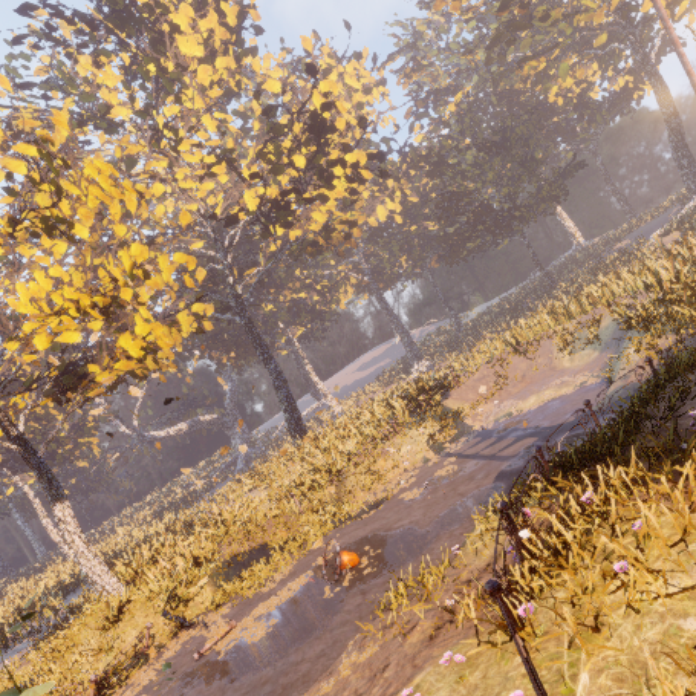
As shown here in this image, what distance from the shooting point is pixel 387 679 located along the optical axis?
598 centimetres

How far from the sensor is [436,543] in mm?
10005

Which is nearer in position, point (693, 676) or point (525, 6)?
point (693, 676)

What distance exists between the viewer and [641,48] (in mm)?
39615

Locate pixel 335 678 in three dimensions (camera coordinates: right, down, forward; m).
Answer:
(-0.16, 4.92, 6.84)

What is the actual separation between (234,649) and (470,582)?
6020 millimetres

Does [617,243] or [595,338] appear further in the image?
[617,243]

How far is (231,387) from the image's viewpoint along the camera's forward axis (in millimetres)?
66101

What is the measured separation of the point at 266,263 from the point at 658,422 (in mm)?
30239

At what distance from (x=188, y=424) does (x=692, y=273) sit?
192 ft

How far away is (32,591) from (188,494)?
1830cm

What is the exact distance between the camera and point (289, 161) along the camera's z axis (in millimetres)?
28274

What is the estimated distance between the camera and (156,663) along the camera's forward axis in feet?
39.6

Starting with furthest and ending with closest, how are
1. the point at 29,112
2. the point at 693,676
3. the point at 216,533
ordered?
the point at 29,112, the point at 216,533, the point at 693,676

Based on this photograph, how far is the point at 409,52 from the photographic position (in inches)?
2664

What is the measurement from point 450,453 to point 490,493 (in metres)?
6.21

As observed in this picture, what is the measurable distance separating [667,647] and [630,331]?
14.7 m

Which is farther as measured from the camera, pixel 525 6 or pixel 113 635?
pixel 525 6

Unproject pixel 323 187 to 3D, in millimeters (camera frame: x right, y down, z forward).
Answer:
(-1185, -9051, 29654)

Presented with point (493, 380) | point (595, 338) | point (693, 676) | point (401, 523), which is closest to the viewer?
point (693, 676)

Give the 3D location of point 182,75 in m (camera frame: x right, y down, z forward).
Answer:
(-8.72, -14.57, 29.46)

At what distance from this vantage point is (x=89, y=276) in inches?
718

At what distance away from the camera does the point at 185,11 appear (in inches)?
1128
